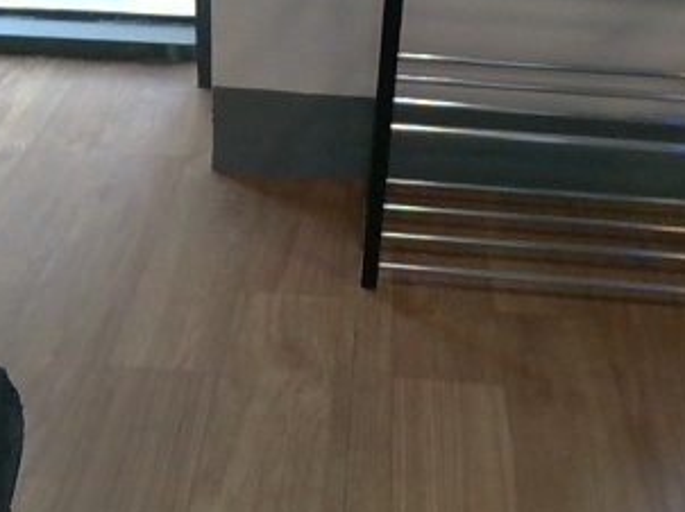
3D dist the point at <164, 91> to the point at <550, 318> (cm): 68
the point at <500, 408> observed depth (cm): 81
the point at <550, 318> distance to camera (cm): 91
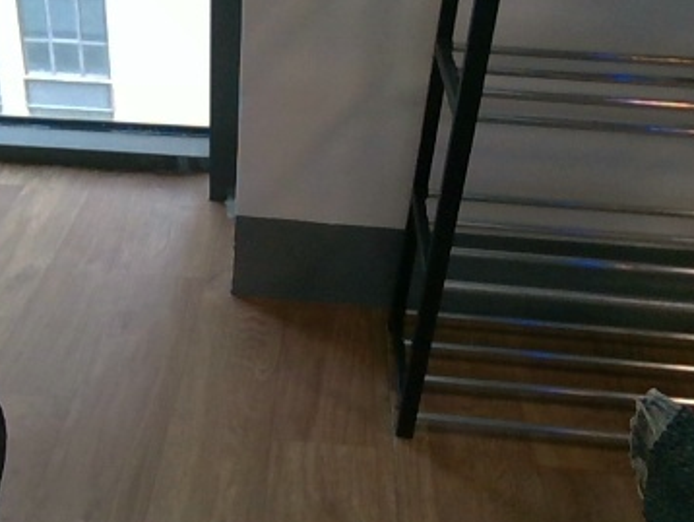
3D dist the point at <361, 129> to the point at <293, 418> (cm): 33
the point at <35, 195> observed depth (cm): 116
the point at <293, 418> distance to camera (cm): 80
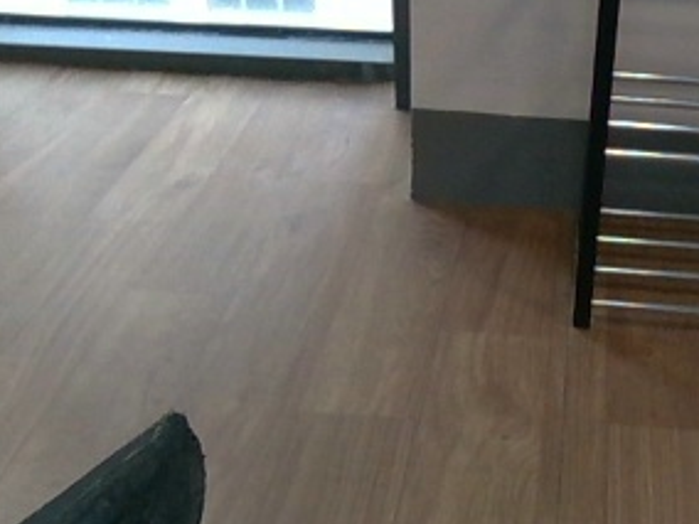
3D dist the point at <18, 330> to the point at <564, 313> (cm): 52
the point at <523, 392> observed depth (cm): 85
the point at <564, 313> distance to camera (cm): 93
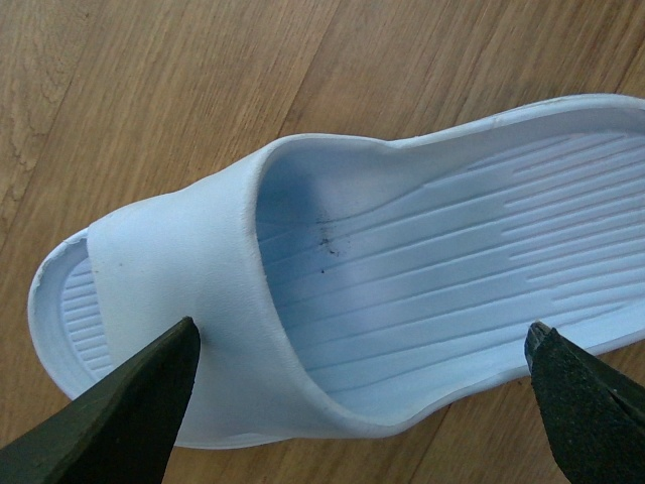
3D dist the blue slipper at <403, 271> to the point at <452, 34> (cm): 9
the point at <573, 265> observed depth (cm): 13
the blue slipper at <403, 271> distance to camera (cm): 14
